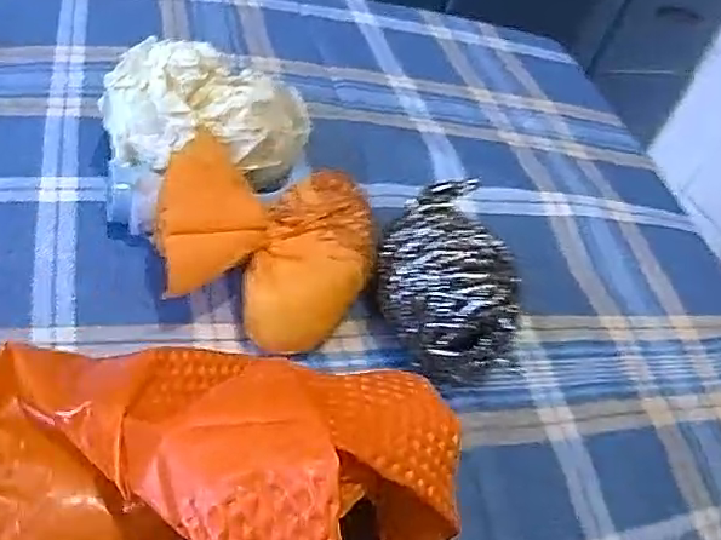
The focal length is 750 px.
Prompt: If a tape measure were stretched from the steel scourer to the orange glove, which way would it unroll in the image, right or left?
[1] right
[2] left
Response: 2

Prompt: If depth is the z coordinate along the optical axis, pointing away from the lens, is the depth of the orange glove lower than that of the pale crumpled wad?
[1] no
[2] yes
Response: 2

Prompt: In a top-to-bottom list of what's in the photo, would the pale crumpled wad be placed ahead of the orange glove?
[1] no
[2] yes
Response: 2

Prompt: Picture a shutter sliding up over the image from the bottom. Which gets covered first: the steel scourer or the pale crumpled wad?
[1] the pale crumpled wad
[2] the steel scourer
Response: 2

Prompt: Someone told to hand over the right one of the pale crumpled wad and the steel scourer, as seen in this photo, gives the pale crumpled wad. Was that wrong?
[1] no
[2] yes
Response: 2

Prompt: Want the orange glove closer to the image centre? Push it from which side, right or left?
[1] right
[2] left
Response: 2

